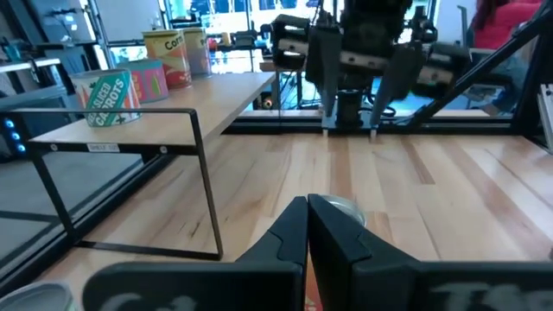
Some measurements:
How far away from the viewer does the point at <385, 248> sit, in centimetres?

6.5 centimetres

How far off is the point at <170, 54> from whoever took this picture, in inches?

18.8 inches

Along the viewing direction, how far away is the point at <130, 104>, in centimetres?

34.6 centimetres

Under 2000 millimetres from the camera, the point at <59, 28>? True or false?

false

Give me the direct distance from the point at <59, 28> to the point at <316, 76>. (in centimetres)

431.3 centimetres

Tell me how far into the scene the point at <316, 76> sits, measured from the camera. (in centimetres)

29.4 centimetres

